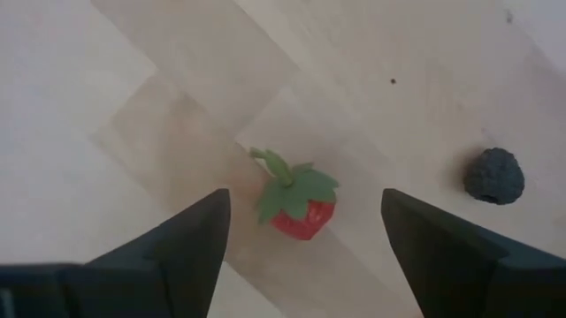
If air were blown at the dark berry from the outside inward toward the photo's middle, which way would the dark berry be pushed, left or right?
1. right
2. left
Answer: 2
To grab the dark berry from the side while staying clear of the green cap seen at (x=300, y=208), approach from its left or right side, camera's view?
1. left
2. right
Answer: 2
